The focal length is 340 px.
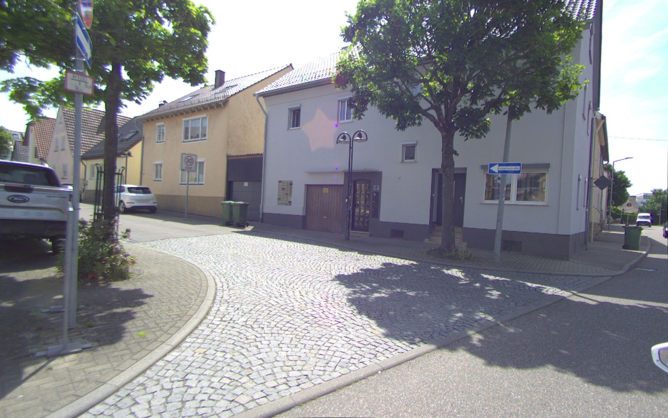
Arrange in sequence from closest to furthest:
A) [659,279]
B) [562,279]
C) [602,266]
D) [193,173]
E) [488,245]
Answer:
1. [562,279]
2. [659,279]
3. [602,266]
4. [488,245]
5. [193,173]

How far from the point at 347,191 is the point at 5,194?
8.75m

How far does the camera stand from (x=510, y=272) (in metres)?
8.06

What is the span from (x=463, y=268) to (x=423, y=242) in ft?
12.4

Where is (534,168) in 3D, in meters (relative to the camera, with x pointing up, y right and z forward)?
(1.32, 6.26, 10.84)

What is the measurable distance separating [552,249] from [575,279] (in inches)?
114

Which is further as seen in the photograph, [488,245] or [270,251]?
[488,245]

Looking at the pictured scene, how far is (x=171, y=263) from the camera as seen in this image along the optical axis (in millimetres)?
7191

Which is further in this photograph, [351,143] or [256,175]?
[256,175]

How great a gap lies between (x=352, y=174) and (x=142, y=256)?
9.01 meters

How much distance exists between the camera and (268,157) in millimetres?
17678

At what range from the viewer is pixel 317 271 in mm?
7146

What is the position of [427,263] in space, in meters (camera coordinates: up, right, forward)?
(-1.26, 2.30, 8.67)

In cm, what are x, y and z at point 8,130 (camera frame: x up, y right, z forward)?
(1223, -5170, 5401)

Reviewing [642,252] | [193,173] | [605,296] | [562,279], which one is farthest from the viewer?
[193,173]

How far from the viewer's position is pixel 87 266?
5390mm

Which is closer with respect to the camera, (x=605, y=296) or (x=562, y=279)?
(x=605, y=296)

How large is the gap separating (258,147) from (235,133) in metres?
1.94

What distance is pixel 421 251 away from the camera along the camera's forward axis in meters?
9.73

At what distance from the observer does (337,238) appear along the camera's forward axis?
1225 cm

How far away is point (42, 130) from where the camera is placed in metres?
42.1

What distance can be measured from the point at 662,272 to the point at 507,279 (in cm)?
551

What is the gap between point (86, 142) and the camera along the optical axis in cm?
3472
